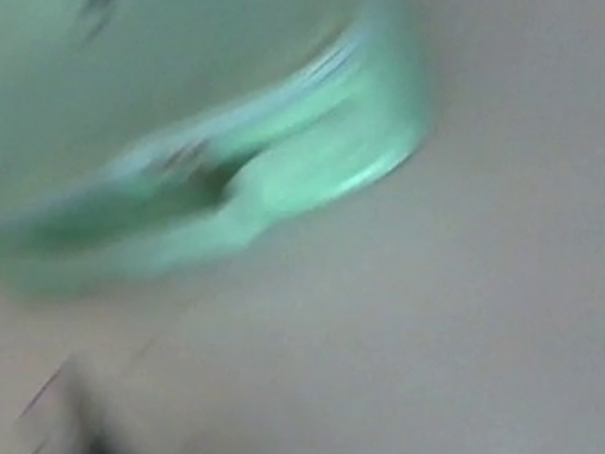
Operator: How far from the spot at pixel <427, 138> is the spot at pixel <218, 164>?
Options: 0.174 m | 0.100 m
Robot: 0.100 m
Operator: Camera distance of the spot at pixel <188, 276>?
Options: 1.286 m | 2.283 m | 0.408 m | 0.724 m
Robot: 0.408 m
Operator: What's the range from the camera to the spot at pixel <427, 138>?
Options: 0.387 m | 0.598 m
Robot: 0.387 m
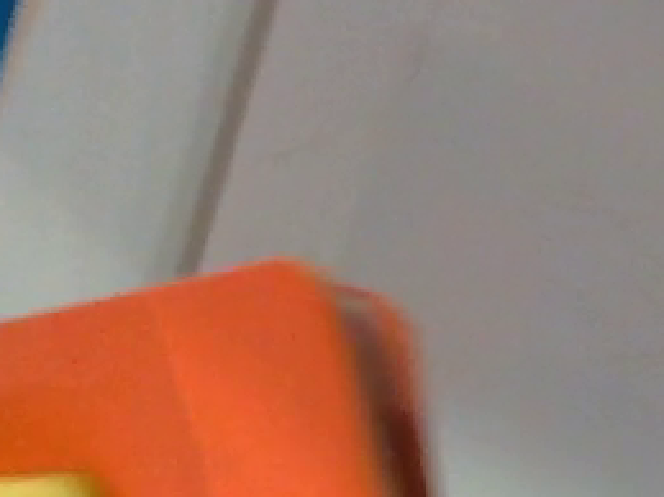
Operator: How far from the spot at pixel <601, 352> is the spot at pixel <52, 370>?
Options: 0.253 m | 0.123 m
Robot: 0.253 m
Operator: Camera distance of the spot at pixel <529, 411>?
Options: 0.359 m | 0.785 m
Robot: 0.359 m
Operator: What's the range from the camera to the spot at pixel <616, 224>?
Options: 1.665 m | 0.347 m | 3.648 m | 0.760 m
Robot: 0.347 m
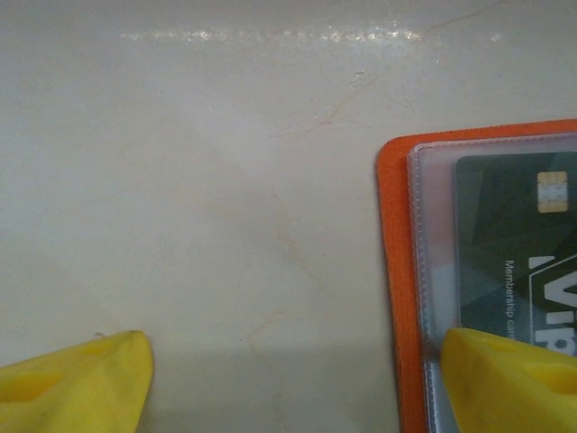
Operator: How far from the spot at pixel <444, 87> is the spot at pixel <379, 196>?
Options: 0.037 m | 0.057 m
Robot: 0.037 m
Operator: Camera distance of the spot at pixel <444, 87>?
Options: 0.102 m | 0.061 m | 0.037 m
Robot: 0.102 m
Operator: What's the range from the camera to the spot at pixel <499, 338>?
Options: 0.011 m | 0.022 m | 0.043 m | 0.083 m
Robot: 0.083 m
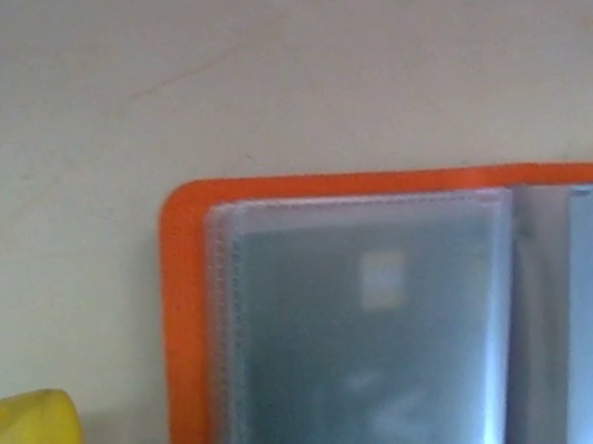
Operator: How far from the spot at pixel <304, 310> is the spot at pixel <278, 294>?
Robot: 0.006 m
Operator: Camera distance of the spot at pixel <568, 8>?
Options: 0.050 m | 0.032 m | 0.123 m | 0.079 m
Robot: 0.123 m
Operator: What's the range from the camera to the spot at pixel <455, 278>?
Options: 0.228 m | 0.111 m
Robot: 0.111 m
